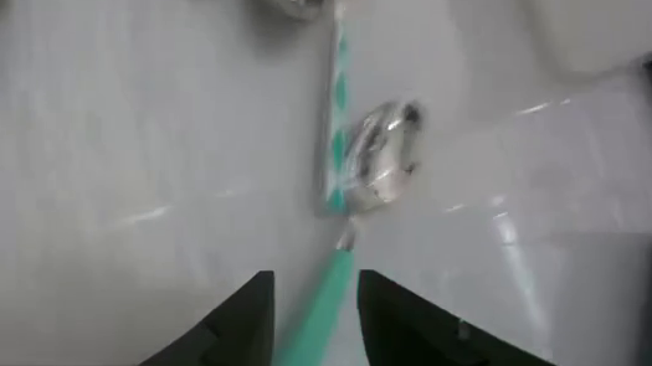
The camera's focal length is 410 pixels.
Operator: In a straight line, how far is the mint-green spoon at pixel (306, 333) from the fingertips (inches)? No need to be exact. Return JSON.
Robot: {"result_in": 2}
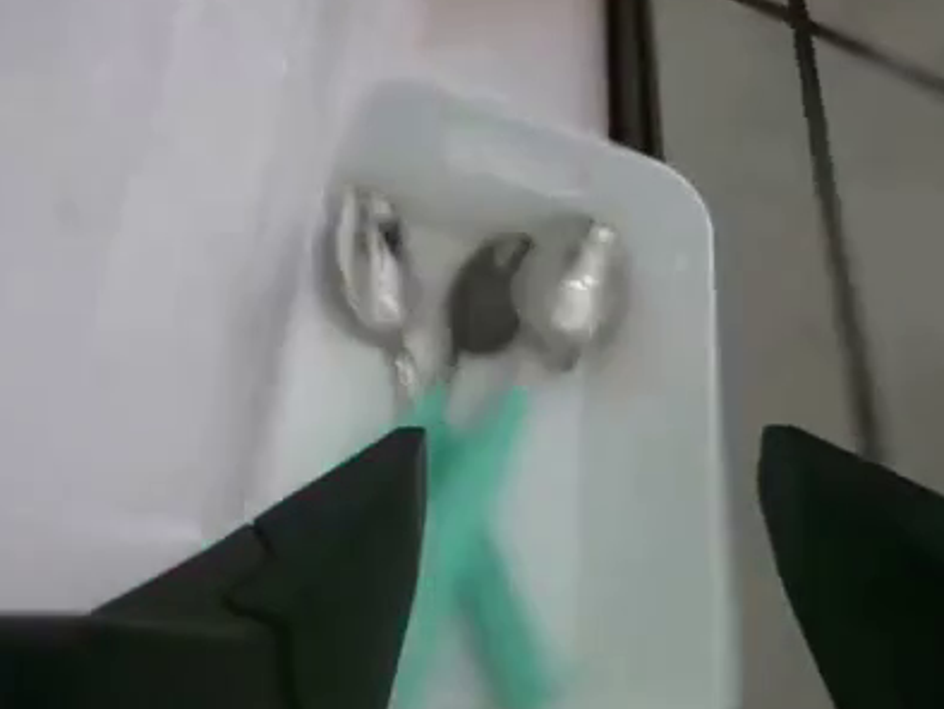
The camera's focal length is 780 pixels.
Operator: In a straight line, how far is the white bin at pixel (679, 463) from the fingertips (inches)? No need to be exact. Return JSON.
Robot: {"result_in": 6}
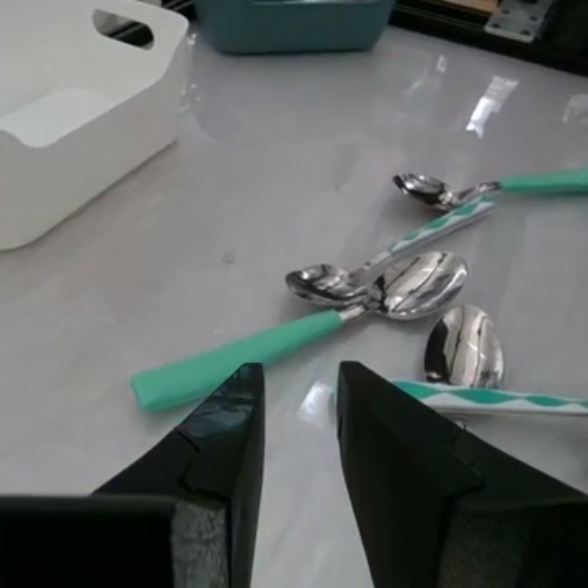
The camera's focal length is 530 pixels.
Operator: In a straight line, how far is the mint-green-handled spoon at pixel (289, 327) from the fingertips (inches)? No need to be exact. Return JSON.
Robot: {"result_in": 6}
